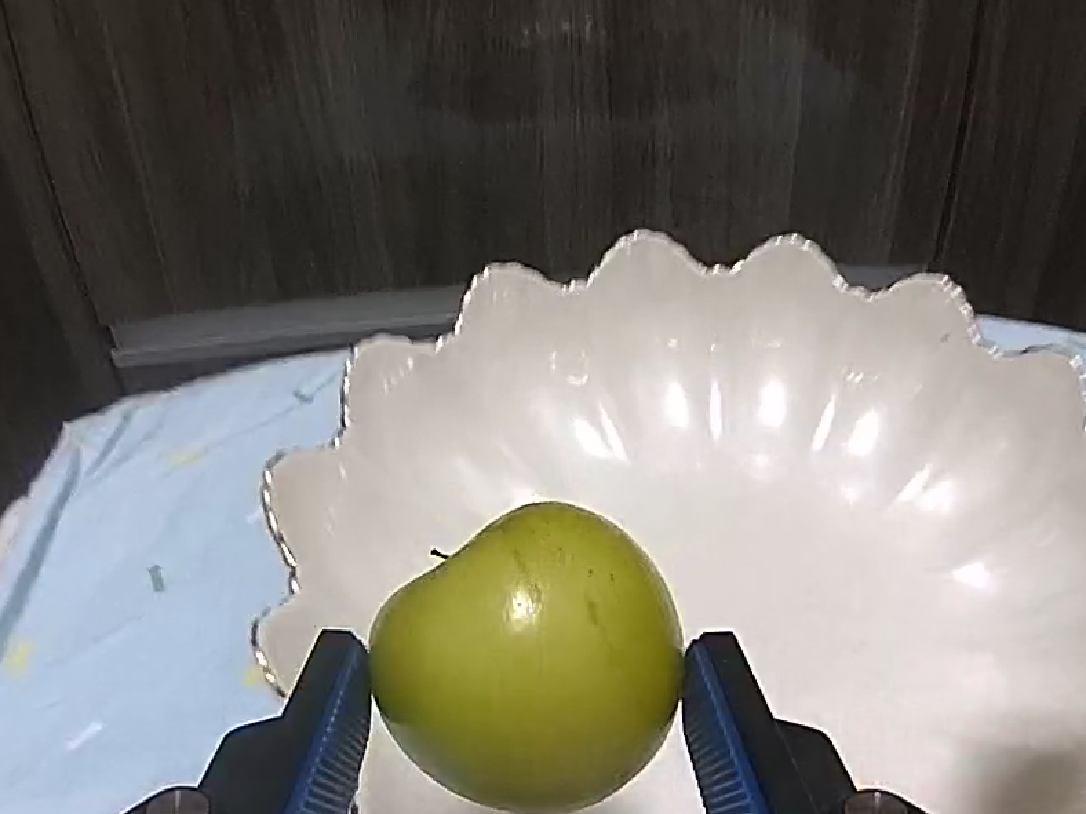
- In the wrist camera image, does the green apple need to be moved right or left to be at the white scalloped bowl located at [812, 467]?
= right
- I need to know whether the green apple is too wide for fingers that open to 2 cm. Is it? Return a boolean.
= True
- Would carrying the white scalloped bowl located at [812, 467] to the green apple move it farther from the camera or closer to the camera?
= closer
- Tell me whether the white scalloped bowl located at [812, 467] needs to go down or up in the image to reach the green apple.
= down
